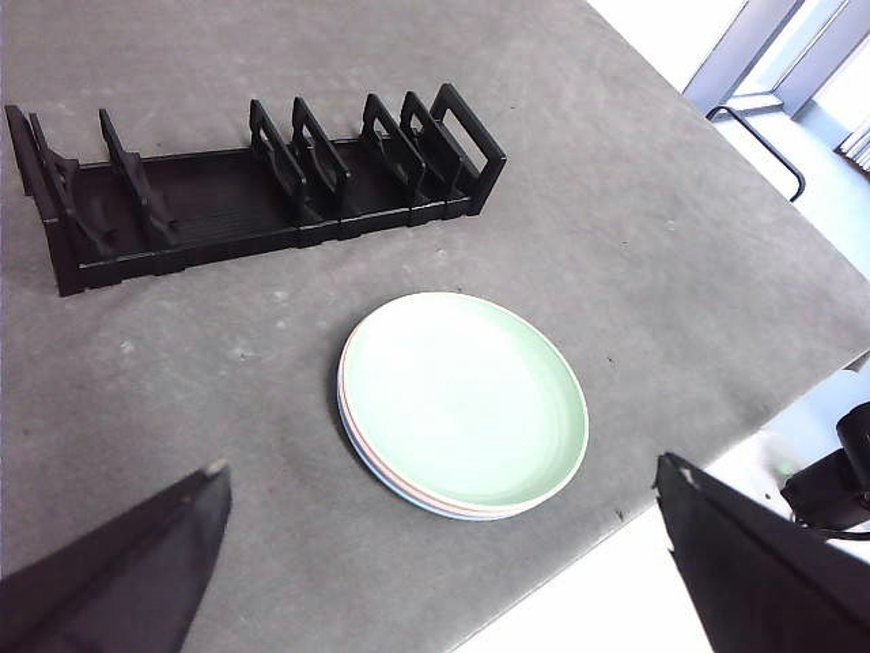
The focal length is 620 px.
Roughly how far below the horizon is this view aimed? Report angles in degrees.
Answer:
49
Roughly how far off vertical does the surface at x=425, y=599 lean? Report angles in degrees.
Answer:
90
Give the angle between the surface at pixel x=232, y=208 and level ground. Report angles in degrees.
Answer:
1
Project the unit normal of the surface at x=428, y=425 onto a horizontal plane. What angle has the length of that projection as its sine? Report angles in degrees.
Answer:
3
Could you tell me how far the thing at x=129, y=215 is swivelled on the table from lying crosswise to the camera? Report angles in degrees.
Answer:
33
